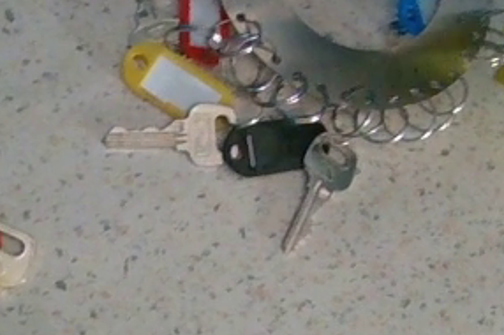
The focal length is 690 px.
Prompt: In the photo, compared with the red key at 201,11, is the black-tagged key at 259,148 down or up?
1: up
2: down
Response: 2: down

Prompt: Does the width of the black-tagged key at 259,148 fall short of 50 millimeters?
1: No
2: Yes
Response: 2: Yes

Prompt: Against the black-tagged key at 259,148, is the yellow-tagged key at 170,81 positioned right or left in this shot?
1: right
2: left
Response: 2: left

